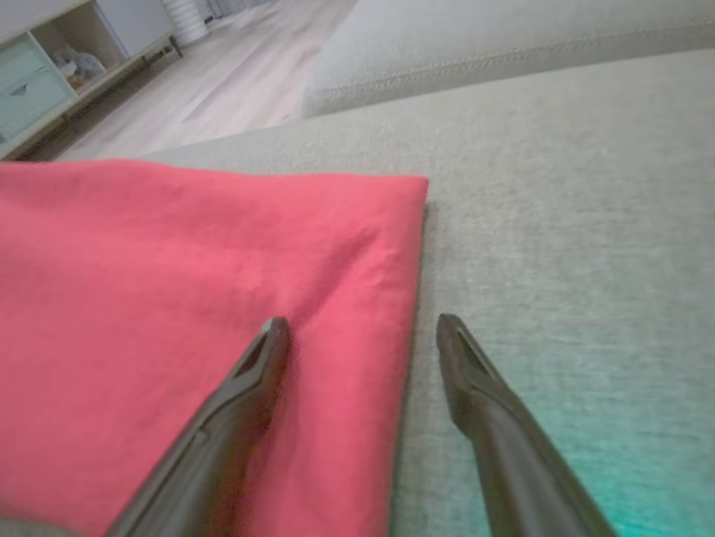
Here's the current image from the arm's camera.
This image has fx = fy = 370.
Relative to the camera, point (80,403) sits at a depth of 4 inches.
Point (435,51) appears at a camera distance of 15 inches.
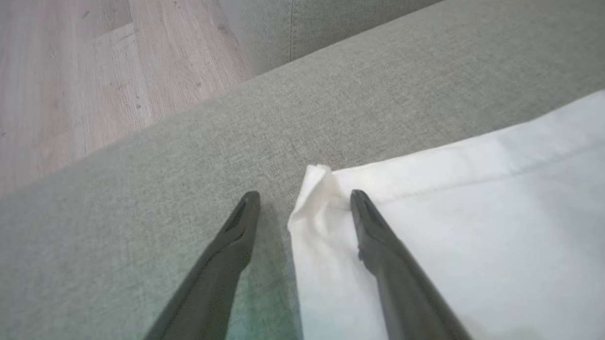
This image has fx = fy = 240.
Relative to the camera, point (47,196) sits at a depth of 5 inches.
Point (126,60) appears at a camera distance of 26 inches.
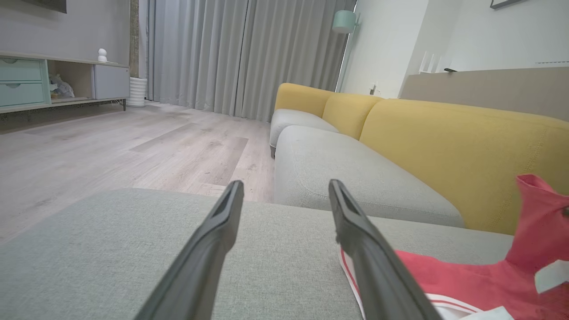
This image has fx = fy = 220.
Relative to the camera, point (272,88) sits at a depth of 136 inches.
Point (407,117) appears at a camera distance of 44 inches.
